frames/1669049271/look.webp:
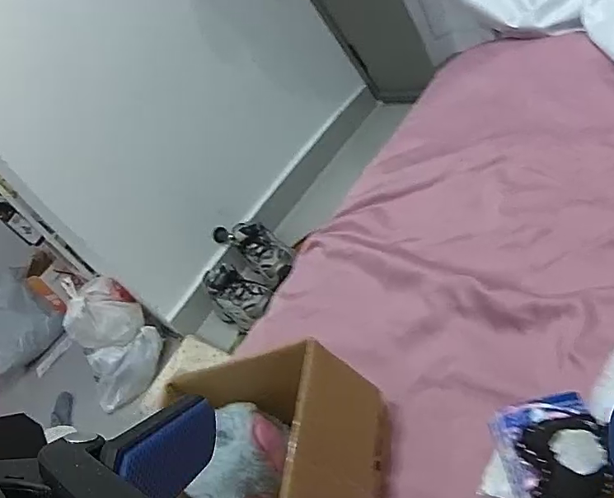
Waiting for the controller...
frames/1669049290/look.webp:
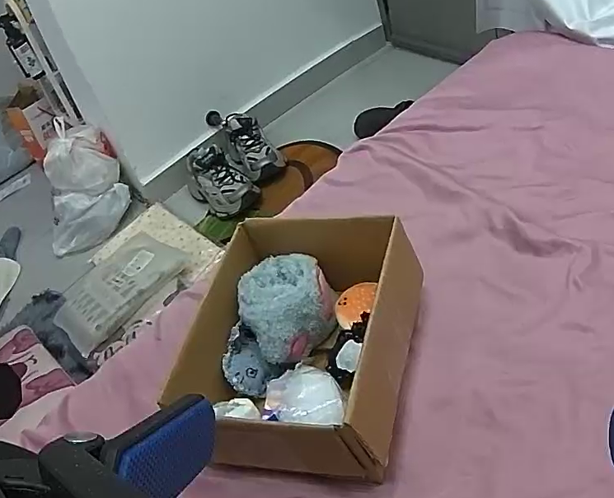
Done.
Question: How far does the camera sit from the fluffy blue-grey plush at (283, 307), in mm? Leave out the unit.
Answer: 498

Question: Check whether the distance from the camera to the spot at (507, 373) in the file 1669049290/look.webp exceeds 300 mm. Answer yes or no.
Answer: yes

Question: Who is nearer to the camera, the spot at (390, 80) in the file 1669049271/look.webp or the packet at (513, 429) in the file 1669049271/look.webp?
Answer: packet at (513, 429) in the file 1669049271/look.webp

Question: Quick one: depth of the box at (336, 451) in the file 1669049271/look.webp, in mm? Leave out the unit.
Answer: 360

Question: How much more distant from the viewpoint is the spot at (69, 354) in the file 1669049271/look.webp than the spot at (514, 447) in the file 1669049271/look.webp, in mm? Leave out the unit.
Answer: 1637

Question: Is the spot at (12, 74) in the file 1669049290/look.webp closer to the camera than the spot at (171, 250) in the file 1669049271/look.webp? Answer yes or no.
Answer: no

